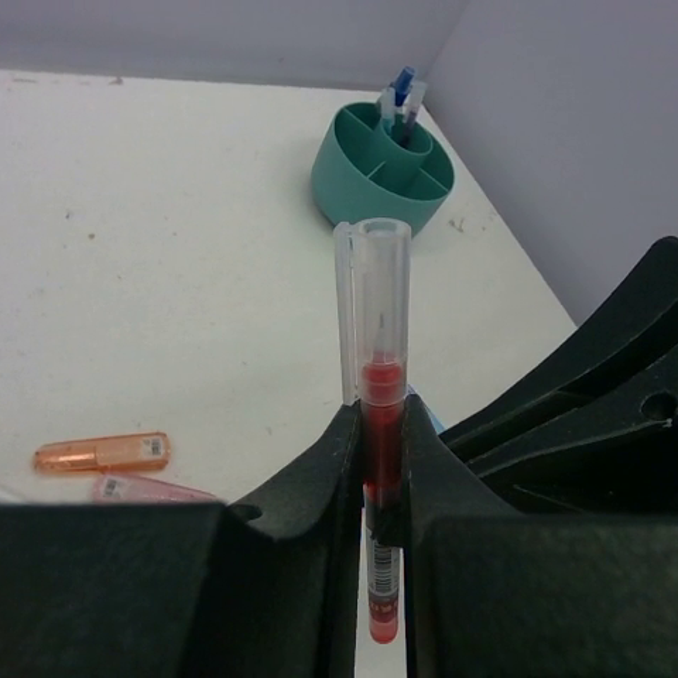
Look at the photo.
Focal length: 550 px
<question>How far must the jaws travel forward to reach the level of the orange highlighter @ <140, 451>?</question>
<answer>about 12.7 cm</answer>
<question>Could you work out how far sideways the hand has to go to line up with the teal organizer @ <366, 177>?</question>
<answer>3.4 cm to the left</answer>
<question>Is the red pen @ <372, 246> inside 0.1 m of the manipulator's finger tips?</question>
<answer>yes</answer>
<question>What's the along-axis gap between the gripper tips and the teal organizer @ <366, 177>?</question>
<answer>about 41.2 cm</answer>
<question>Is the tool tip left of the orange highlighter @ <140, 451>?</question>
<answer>no</answer>
